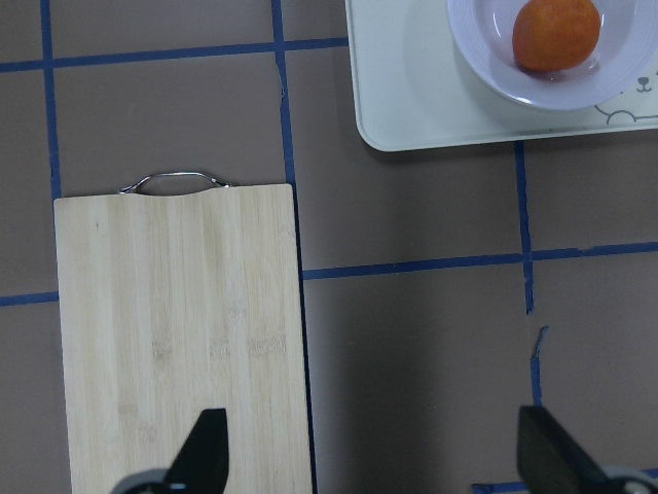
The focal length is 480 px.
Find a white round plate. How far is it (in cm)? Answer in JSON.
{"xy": [480, 23], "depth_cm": 50.1}
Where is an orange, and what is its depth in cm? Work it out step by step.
Position in the image: (556, 31)
Endpoints: (513, 36), (598, 36)
Apparent span = 598 - 513 = 85 px
True span ~ 7.6 cm
Distance from the camera = focal length * true span / apparent span = 480 * 7.6 / 85 = 42.9 cm
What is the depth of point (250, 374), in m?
0.492
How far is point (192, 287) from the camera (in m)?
0.492
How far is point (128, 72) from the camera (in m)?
0.498
